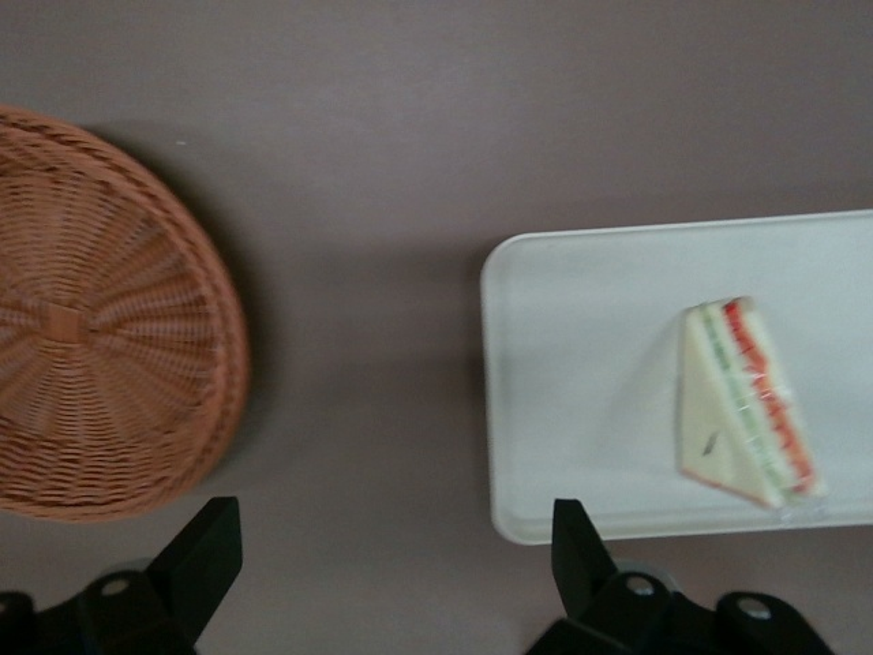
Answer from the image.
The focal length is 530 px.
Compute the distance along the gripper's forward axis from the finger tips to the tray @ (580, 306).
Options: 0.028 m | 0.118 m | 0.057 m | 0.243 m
0.243 m
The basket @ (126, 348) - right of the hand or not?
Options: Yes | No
No
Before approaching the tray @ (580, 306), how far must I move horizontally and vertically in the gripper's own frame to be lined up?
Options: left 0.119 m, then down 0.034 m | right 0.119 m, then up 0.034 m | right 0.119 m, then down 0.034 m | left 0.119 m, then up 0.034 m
right 0.119 m, then up 0.034 m
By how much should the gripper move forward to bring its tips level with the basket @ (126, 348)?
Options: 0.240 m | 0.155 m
0.240 m
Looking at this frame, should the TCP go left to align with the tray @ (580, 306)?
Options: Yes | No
No
